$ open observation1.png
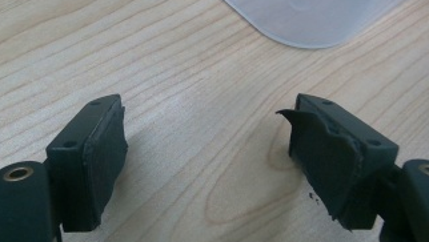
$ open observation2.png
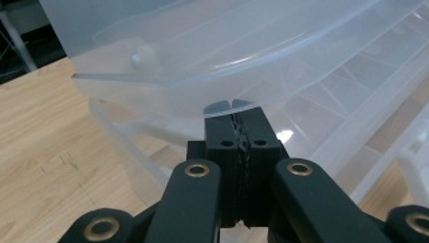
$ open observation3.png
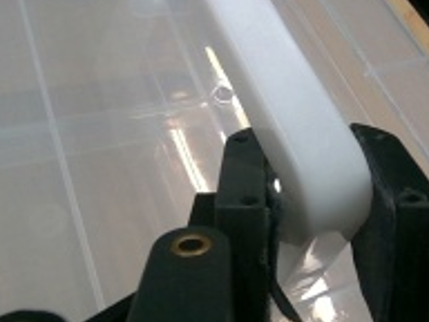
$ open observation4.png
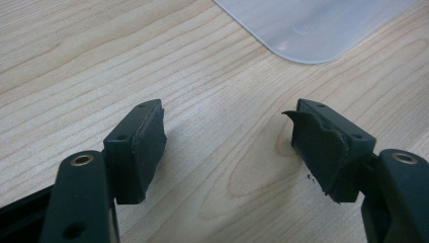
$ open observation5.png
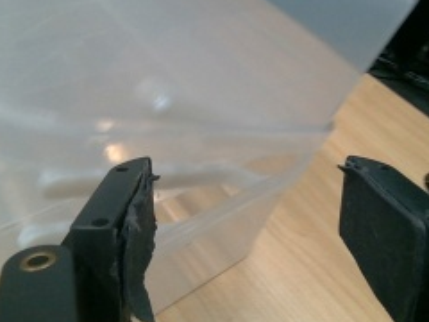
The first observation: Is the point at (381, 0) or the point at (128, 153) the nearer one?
The point at (128, 153)
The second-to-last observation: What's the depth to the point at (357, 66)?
13.1 cm
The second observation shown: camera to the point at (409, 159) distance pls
18.2 cm
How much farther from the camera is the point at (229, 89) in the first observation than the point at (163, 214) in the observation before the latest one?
2.7 cm
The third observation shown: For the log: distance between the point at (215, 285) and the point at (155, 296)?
0.8 cm
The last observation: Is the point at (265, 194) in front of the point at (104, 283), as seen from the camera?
No
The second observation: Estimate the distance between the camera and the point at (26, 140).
32.6 cm
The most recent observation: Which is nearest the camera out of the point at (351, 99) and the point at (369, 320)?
The point at (369, 320)
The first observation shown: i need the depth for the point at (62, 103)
11.2 cm
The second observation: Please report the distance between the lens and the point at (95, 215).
6.2 cm
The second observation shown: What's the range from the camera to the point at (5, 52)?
168.0 cm
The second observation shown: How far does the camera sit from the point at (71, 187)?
27.6 cm
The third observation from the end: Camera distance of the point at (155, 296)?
6.3 cm
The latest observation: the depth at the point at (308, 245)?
29.1 cm
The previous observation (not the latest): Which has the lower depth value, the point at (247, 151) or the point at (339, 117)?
The point at (339, 117)
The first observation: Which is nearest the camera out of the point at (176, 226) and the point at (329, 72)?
The point at (176, 226)
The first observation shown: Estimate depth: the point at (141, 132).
11.0 cm
